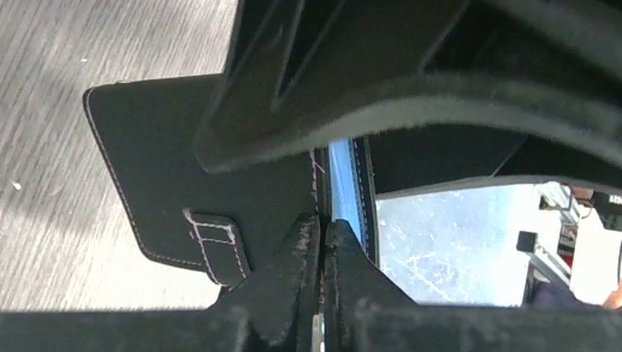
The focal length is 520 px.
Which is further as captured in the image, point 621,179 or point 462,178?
point 462,178

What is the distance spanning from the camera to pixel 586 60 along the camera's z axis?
0.07m

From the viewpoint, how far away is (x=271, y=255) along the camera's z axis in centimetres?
16.2

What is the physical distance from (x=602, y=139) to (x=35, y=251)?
8.78 inches

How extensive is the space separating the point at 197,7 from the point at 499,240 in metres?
0.52

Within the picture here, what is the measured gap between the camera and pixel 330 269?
0.10 meters

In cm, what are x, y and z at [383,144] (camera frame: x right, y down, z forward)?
(2.5, -1.1, 17.7)

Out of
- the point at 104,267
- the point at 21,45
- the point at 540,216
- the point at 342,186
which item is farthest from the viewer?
the point at 540,216

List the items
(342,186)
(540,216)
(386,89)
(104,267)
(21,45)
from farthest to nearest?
(540,216)
(104,267)
(21,45)
(342,186)
(386,89)

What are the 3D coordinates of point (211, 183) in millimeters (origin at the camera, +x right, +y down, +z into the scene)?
(-30, 2, 160)

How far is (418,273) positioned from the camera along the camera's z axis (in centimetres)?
49.3

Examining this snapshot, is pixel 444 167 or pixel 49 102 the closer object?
pixel 444 167

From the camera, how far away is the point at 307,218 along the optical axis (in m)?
0.14

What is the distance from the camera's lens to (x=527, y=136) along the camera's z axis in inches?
5.83

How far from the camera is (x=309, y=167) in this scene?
0.14 metres

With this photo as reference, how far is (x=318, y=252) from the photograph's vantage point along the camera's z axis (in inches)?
4.41

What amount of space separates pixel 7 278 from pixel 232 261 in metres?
0.11

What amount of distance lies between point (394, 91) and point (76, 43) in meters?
0.18

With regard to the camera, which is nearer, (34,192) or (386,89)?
(386,89)

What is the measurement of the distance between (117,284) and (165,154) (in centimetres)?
11.9

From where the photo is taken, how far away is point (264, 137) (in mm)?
126

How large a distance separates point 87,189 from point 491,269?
1.759 ft

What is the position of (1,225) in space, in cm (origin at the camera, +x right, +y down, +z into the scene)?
(-12.4, 2.0, 21.2)
